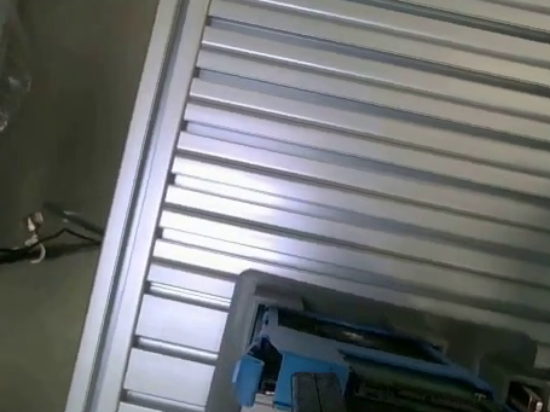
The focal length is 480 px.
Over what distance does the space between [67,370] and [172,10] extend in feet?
3.575

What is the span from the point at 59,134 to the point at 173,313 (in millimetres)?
1007

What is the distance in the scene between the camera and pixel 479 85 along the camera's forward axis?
341 millimetres

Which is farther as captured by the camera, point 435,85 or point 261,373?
point 435,85

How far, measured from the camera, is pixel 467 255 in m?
0.337

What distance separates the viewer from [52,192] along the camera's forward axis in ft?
3.897

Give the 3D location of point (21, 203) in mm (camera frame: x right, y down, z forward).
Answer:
(-638, -6, 1191)

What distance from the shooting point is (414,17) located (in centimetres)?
34.5

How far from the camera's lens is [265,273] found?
33.4 cm

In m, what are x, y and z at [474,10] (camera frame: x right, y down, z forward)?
(0.146, -0.143, 0.344)

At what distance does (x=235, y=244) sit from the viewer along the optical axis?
1.120 ft

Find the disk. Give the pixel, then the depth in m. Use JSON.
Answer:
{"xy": [399, 373], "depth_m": 0.196}

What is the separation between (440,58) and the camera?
343 millimetres

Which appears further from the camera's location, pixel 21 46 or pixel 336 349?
pixel 21 46

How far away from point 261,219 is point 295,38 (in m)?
0.135

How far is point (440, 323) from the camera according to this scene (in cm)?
33.2

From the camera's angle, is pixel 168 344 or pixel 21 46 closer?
pixel 168 344

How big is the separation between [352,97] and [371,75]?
0.021 m
